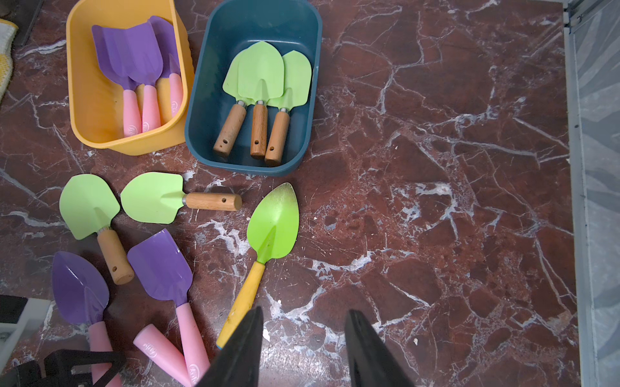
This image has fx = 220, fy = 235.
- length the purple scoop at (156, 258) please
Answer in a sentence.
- Along its longest axis, the purple scoop at (156, 258) measures 10.0 cm.
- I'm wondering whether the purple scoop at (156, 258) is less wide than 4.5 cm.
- No.
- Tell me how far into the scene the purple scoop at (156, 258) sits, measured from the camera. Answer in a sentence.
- In this image, the depth of the purple scoop at (156, 258) is roughly 30.9 cm.
